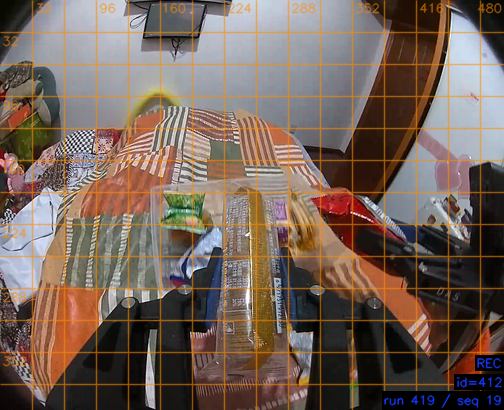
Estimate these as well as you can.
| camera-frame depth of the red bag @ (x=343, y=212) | 0.15m |
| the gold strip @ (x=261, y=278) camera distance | 0.10m |
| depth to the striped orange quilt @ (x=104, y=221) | 0.25m |
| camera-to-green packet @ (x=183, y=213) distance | 0.23m |
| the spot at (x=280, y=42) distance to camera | 1.16m |
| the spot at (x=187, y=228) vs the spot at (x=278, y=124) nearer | The spot at (x=187, y=228) |
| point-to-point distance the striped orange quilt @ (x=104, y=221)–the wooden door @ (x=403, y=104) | 2.29m |
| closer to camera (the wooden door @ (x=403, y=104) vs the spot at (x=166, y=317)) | The spot at (x=166, y=317) |
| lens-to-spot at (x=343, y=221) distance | 0.15m |
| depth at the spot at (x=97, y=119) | 1.05m |
